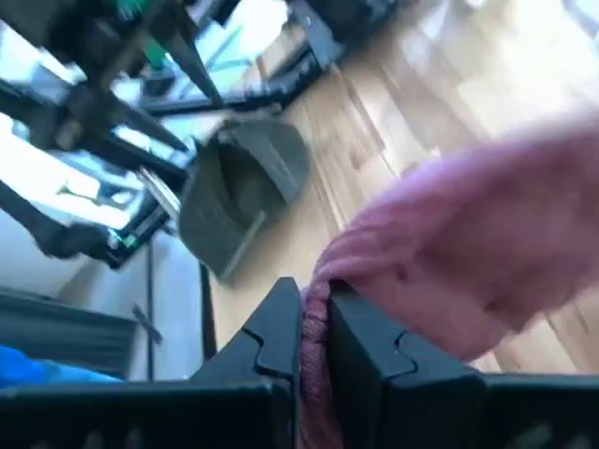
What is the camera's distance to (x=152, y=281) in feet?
7.94

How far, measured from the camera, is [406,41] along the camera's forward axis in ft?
1.60

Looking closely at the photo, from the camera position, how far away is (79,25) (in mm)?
276

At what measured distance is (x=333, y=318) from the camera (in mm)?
87

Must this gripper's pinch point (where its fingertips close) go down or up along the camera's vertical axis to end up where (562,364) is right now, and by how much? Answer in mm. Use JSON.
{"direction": "down", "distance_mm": 78}

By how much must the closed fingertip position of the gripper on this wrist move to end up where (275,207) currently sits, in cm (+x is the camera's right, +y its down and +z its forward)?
(-3.7, -4.1, 43.0)

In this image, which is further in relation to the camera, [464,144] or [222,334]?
[222,334]

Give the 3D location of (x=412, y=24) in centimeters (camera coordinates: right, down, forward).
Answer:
(13.4, -23.9, 49.1)

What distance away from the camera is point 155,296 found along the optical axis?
92.42 inches

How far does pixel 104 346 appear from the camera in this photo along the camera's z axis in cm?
219.3

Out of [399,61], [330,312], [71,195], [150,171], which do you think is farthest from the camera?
[71,195]

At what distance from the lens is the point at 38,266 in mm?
2822

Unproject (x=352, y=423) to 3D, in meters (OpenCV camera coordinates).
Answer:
(0.010, 0.037, 0.076)

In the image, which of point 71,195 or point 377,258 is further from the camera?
point 71,195

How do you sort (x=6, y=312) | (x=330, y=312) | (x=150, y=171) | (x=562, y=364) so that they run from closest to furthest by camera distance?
(x=330, y=312) → (x=562, y=364) → (x=150, y=171) → (x=6, y=312)

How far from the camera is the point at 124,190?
84.25 inches

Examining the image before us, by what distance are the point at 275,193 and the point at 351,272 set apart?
43.9 centimetres

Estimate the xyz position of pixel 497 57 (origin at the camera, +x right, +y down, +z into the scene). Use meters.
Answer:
(0.190, -0.160, 0.400)

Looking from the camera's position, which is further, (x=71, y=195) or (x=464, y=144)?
(x=71, y=195)

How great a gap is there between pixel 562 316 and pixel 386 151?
0.23 m

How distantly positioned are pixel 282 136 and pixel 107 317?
2132mm

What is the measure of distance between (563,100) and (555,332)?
18.9 cm

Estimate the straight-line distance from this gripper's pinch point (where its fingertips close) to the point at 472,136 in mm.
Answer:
338

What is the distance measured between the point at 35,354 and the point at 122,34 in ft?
7.20

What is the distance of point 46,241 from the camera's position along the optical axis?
2.341 ft

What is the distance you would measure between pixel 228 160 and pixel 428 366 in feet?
1.80

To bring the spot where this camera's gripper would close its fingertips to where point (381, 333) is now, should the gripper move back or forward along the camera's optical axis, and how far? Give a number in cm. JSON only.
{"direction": "back", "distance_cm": 3.5}
